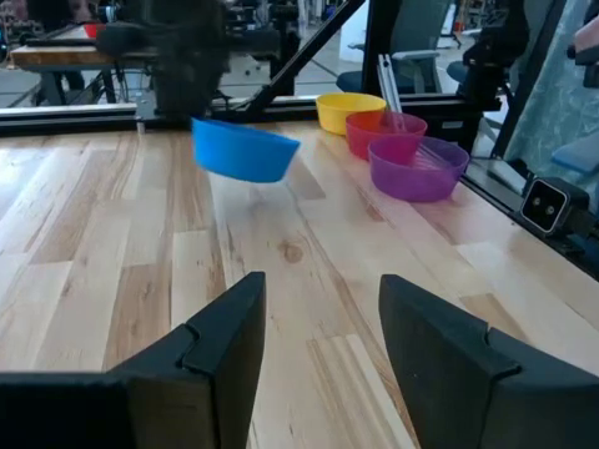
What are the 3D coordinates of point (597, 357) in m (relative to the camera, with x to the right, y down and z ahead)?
(0.208, 0.093, 0.284)

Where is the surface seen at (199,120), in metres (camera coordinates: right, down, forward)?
(-0.106, -0.109, 0.422)

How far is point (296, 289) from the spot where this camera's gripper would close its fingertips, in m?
0.232

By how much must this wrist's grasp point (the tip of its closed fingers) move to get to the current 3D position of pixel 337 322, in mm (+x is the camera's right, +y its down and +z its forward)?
(21, 54, 197)

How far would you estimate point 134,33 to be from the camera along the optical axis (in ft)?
1.246

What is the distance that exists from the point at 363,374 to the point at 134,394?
253 millimetres

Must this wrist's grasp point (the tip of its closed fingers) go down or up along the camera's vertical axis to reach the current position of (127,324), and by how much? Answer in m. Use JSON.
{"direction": "down", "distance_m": 0.055}

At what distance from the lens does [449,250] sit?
0.395 m

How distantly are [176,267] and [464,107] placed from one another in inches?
23.24

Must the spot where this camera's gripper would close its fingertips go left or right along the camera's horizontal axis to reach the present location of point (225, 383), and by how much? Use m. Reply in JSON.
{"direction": "left", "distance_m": 0.019}

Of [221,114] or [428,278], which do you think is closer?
[428,278]

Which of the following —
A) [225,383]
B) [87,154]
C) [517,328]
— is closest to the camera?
[225,383]

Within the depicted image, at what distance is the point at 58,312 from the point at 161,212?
0.541 feet

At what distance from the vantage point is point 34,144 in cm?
63.1

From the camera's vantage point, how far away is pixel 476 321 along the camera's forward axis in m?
0.077

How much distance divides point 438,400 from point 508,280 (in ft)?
1.059

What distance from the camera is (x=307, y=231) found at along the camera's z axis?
418mm

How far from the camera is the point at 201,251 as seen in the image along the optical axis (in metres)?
0.382

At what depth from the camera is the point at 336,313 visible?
1.031ft

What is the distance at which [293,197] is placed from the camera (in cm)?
48.3

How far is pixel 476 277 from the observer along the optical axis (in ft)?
1.176

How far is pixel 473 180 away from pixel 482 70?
0.262m

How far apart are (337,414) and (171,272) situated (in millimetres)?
191

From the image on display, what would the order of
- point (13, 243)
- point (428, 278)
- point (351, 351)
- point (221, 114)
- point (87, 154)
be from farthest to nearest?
1. point (221, 114)
2. point (87, 154)
3. point (13, 243)
4. point (428, 278)
5. point (351, 351)

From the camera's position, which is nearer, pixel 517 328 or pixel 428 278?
pixel 517 328

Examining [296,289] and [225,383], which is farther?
[296,289]

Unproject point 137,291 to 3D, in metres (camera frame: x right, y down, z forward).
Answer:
(-0.134, 0.055, 0.331)
